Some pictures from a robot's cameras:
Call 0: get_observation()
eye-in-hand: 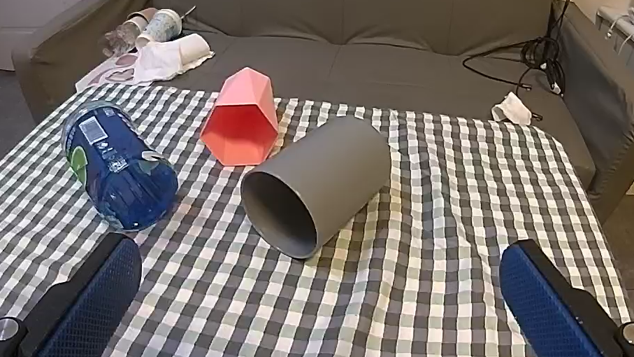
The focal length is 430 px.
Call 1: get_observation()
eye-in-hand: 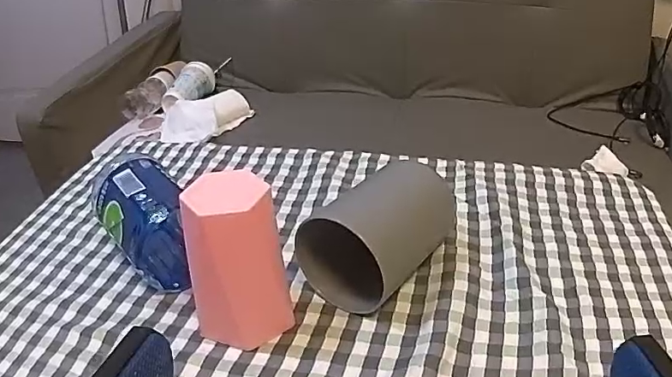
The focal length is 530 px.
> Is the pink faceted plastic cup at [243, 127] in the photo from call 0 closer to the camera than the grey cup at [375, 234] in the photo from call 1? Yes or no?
No
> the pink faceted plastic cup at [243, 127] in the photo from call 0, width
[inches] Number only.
2.4
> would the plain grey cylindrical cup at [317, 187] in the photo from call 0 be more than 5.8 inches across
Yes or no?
No
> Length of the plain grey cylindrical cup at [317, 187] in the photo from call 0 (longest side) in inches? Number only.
4.6
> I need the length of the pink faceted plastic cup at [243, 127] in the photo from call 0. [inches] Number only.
3.7
